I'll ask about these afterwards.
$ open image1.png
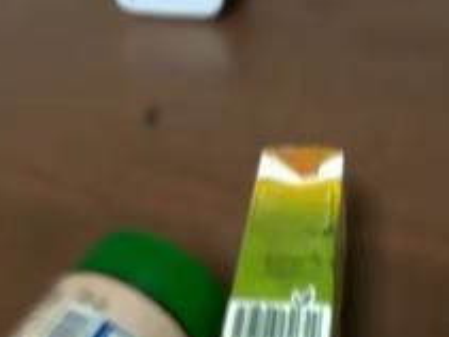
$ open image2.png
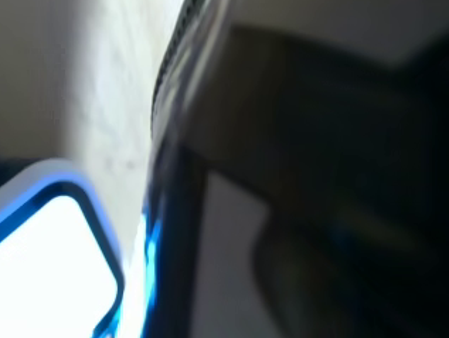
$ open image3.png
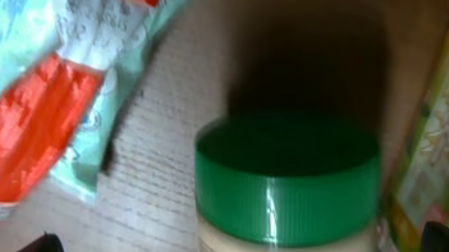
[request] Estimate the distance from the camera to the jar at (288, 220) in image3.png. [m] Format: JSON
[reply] {"result_m": 0.124}
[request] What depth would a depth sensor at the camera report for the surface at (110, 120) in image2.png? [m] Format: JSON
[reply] {"result_m": 0.214}
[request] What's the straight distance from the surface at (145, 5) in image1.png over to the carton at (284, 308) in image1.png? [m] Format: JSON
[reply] {"result_m": 0.329}
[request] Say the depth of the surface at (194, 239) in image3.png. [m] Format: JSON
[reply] {"result_m": 0.207}
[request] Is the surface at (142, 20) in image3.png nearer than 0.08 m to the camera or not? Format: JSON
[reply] {"result": false}
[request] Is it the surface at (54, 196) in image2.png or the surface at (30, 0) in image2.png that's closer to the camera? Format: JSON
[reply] {"result": "surface at (54, 196) in image2.png"}
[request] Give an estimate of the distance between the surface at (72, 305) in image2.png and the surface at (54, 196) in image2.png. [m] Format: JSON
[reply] {"result_m": 0.044}
